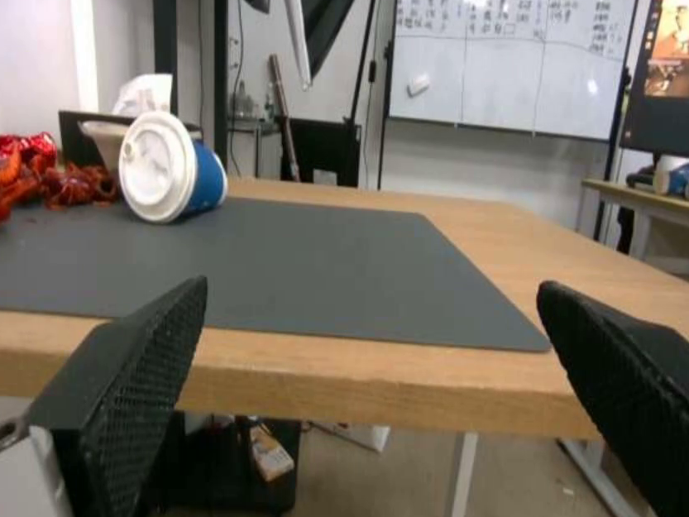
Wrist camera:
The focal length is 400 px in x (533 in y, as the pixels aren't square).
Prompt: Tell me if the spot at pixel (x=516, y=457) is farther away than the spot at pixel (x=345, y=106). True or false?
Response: False.

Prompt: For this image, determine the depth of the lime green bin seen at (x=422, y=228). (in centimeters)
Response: Lime green bin not visible.

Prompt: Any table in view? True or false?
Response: True.

